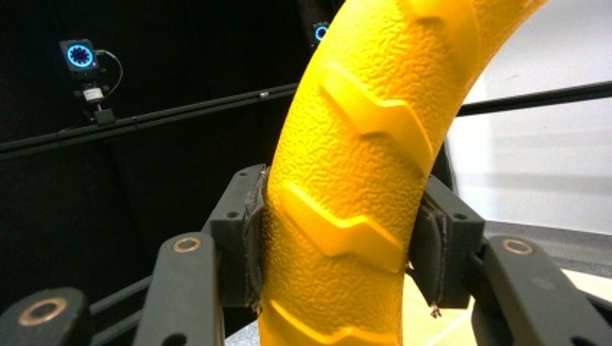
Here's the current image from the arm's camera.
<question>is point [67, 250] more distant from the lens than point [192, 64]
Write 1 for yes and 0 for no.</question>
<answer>0</answer>
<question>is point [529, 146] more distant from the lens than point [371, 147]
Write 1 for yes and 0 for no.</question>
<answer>1</answer>
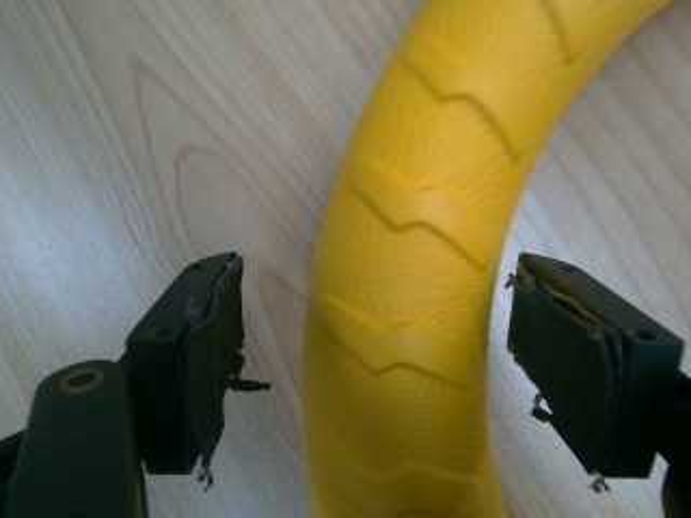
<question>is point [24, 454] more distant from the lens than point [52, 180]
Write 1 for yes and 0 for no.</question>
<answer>0</answer>
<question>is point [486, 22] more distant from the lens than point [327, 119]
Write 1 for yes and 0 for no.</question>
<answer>0</answer>
